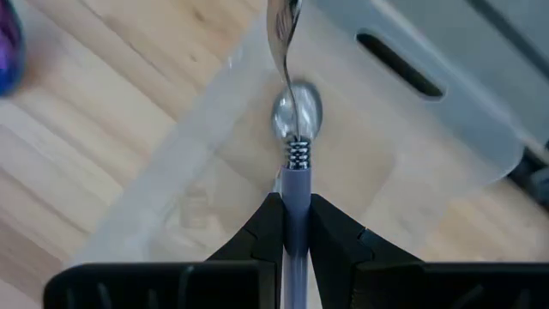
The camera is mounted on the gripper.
nearer the camera? the spot at pixel (371, 233) or the spot at pixel (509, 87)

spot at pixel (371, 233)

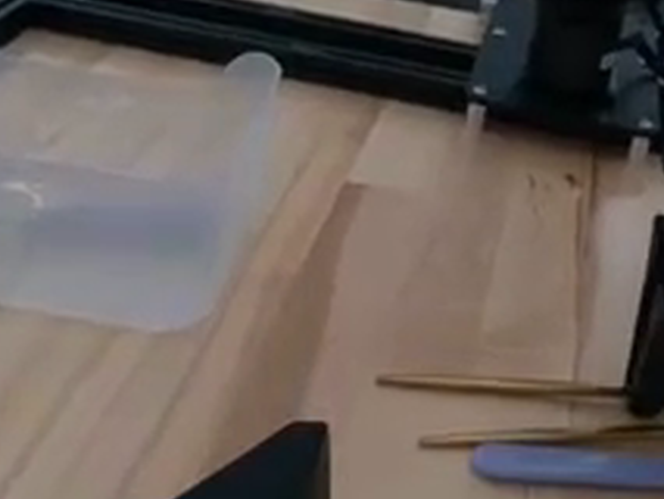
nearer the camera? the spot at pixel (197, 469) or the spot at pixel (4, 98)

spot at pixel (197, 469)

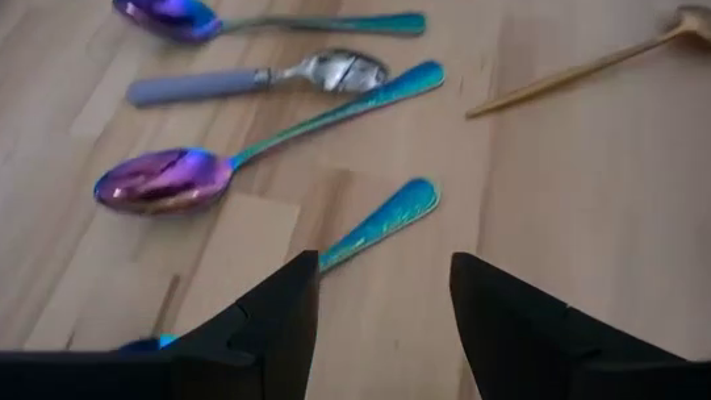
nearer the camera? the spot at pixel (465, 113) or the spot at pixel (521, 305)

spot at pixel (521, 305)

